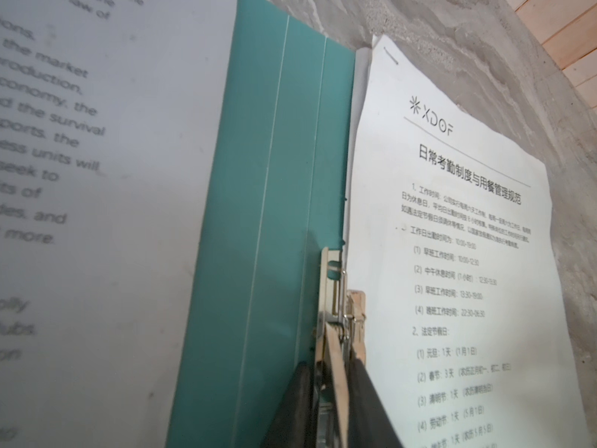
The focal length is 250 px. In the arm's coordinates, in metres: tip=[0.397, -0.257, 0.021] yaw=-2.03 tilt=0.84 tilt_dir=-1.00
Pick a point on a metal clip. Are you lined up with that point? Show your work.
Metal clip: pixel (334, 295)
Where the gripper would land if lowered vertically: (327, 375)
Offset right in the image ≈ 0.006 m
Offset up in the image ≈ 0.028 m
Image right, in the arm's axes = (cos(yaw), sin(yaw)) = (cos(-2.03), sin(-2.03)) = (-0.443, -0.896)
Image up, in the arm's axes = (-sin(yaw), cos(yaw)) = (0.896, -0.443)
Move = offset right * image right + offset up * image up = 0.006 * (-0.443, -0.896) + 0.028 * (0.896, -0.443) = (0.022, -0.018) m
Goal = tip + move = (0.397, -0.257) + (0.022, -0.018) = (0.419, -0.275) m
Length of the move = sqrt(0.022^2 + (-0.018)^2) = 0.028 m
Lined up (within 0.02 m)? 0.028 >= 0.02, so no
